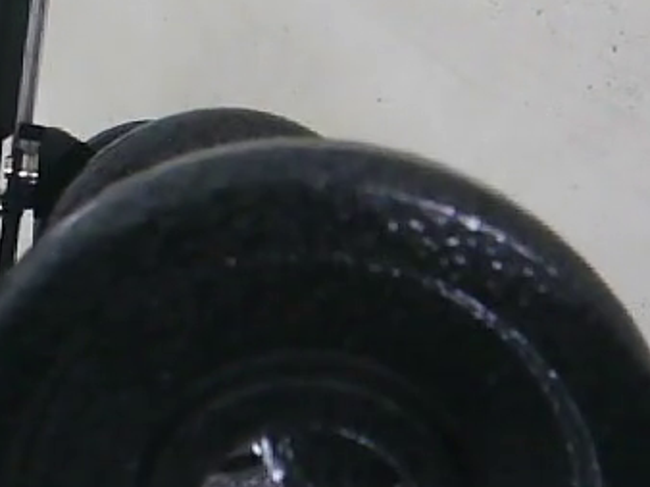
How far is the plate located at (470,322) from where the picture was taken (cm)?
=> 9.5cm
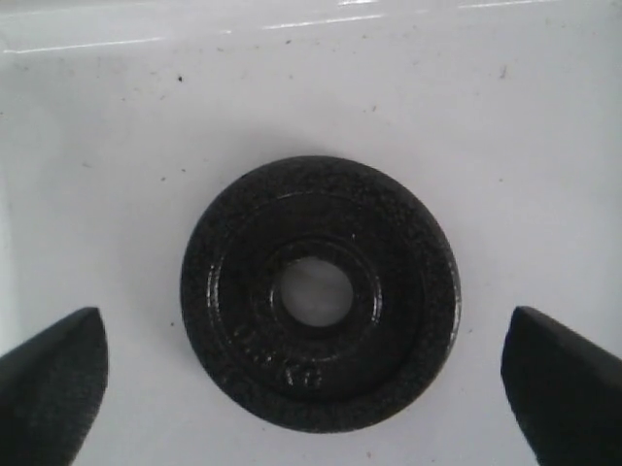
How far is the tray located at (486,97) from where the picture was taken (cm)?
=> 15.8cm
